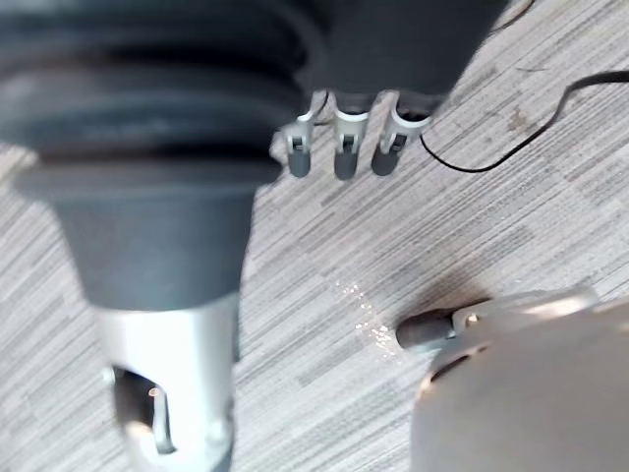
> Along the viewing direction, how far away is pixel [265, 256]?
A. 67.7 centimetres
B. 29.9 centimetres
C. 45.0 centimetres
A.
> Along the viewing direction, how far away is pixel [561, 121]?
A. 139.3 centimetres
B. 33.6 centimetres
C. 86.7 centimetres
D. 54.0 centimetres
D.
> Along the viewing direction, how far away is pixel [605, 239]?
A. 48.8 centimetres
B. 27.9 centimetres
A.
> Along the viewing direction, how far away is pixel [223, 24]?
A. 3.9 centimetres
B. 2.6 centimetres
C. 8.9 centimetres
D. 5.9 centimetres
A.
> Along the viewing direction, how far away is pixel [410, 275]?
A. 91.1 centimetres
B. 144.4 centimetres
C. 36.3 centimetres
D. 57.5 centimetres
D.
> Along the viewing direction, how far away is pixel [480, 92]?
A. 147.8 centimetres
B. 59.6 centimetres
C. 93.9 centimetres
B.
> From this vantage point, how far off is pixel [498, 366]?
A. 31.8 centimetres
B. 16.6 centimetres
B.
